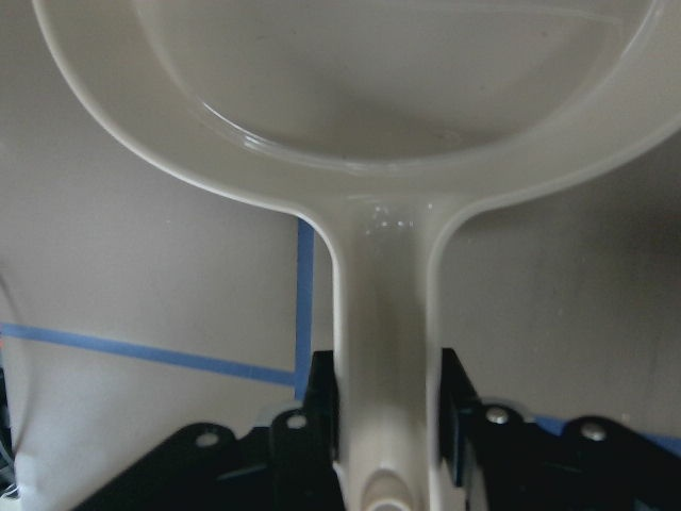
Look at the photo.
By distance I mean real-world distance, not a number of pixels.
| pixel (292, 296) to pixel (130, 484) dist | 22cm |
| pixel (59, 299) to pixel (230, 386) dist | 14cm |
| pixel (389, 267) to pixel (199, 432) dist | 7cm |
